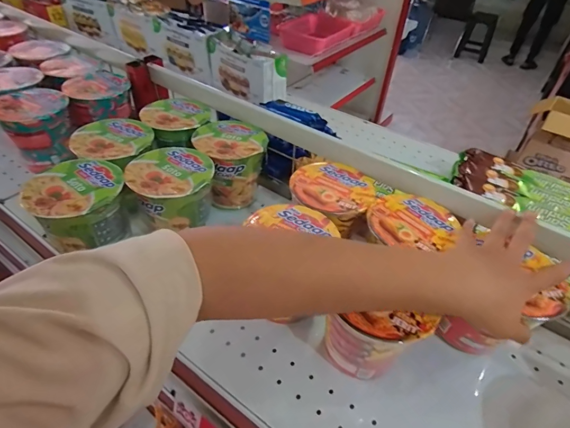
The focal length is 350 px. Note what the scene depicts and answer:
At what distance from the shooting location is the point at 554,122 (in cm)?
156.0

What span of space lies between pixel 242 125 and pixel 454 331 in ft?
1.35

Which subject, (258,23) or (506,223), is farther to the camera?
(258,23)

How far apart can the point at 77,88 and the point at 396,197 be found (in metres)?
0.55

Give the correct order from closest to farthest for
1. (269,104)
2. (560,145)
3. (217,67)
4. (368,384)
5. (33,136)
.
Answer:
1. (368,384)
2. (33,136)
3. (269,104)
4. (217,67)
5. (560,145)

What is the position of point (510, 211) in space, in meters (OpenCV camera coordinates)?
(0.252, -0.003, 0.390)

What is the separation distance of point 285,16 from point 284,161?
1.74 m

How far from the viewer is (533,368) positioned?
0.40 metres

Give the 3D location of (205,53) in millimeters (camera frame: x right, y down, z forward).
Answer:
(-179, -360, 795)

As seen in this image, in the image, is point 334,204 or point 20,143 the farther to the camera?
point 20,143

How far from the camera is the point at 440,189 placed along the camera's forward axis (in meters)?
0.44

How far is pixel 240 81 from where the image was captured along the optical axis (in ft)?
2.53

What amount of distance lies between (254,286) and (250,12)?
6.066 feet

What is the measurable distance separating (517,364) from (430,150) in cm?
46.0

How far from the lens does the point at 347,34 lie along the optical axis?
1.91 metres

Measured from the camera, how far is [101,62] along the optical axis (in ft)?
2.26

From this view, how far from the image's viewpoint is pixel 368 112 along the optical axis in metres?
2.57

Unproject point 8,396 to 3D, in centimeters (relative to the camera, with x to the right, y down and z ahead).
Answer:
(-13.5, 8.9, 17.5)

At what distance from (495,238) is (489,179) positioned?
0.24 meters

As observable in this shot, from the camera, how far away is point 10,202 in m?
0.55

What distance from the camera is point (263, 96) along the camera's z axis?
76.8 centimetres

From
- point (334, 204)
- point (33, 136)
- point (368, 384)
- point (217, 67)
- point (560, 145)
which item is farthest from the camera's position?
point (560, 145)

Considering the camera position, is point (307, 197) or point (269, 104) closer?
point (307, 197)
